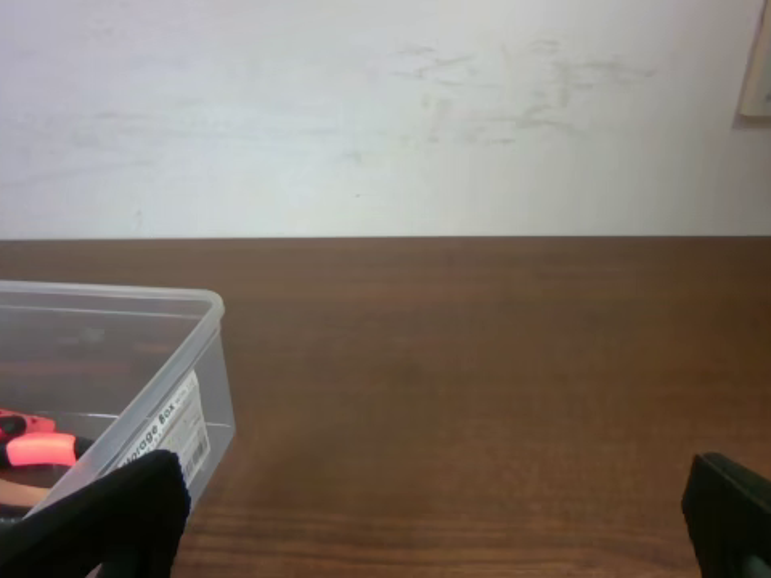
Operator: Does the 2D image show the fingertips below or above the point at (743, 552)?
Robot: above
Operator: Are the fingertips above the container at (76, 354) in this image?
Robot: no
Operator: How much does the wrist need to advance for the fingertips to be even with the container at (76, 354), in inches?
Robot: 8.5 inches
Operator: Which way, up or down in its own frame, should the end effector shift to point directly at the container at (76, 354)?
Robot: down
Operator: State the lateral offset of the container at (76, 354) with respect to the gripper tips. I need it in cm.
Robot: left by 23.4 centimetres
